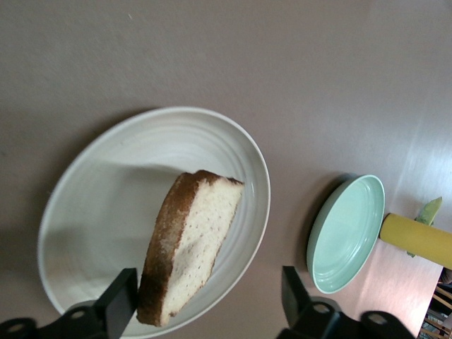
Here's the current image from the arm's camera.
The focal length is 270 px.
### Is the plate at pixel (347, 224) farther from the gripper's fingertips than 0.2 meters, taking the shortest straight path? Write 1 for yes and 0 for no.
1

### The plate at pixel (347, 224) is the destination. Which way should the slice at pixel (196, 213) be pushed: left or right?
right

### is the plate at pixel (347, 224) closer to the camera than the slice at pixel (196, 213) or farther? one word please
farther

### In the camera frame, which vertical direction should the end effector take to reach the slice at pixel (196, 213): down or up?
up

